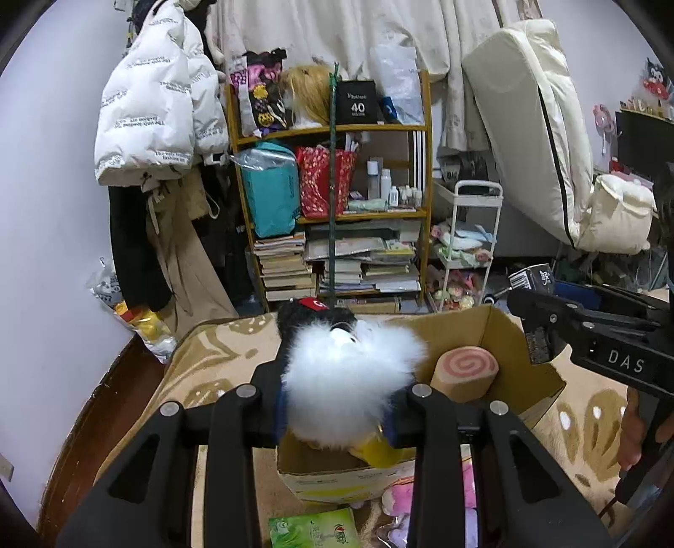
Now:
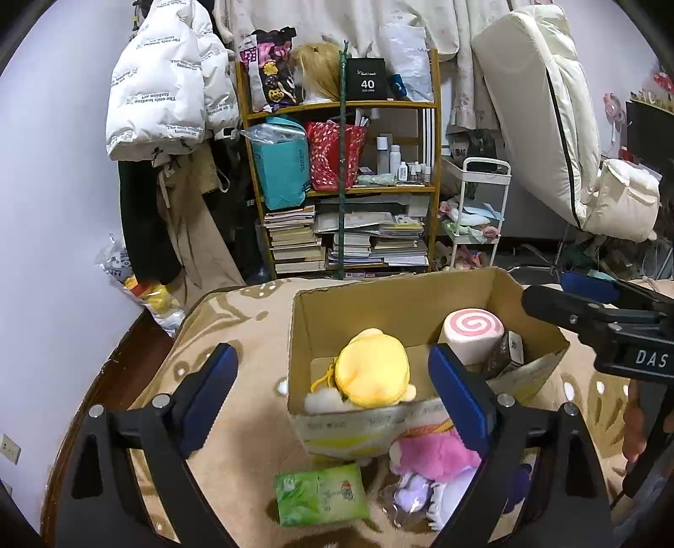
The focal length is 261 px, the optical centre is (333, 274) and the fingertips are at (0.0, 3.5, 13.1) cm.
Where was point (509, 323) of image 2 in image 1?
[504, 361]
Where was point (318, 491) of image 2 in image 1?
[312, 534]
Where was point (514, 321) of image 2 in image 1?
[508, 359]
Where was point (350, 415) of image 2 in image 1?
[341, 474]
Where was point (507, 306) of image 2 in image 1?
[501, 344]
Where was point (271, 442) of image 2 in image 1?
[264, 484]
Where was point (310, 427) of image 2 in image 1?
[301, 483]
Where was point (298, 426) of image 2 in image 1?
[288, 482]
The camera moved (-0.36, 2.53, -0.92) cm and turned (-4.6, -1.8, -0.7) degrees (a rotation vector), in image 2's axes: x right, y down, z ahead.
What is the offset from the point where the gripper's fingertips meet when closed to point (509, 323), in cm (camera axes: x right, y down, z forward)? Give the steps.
In image 1: (504, 361)
Lens distortion: too large to triangulate
Depth ≈ 25.2 cm
Right of the camera ≈ 20.8 cm
Down from the camera ≈ 5.8 cm
Offset = (right, down, depth) - fingertips = (20.8, 5.8, 25.2) - (0.0, 3.5, 13.1) = (20.8, 2.3, 12.1) cm
Is that point where the fingertips would close? no
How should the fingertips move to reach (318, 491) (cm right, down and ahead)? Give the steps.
In image 1: (312, 534)
Lens distortion: too large to triangulate
Depth ≈ 15.8 cm
Right of the camera ≈ -1.2 cm
Down from the camera ≈ 17.7 cm
Offset = (right, down, depth) - fingertips = (-1.2, 17.7, 15.8) - (0.0, 3.5, 13.1) = (-1.2, 14.2, 2.7) cm
Is that point where the fingertips would close? no
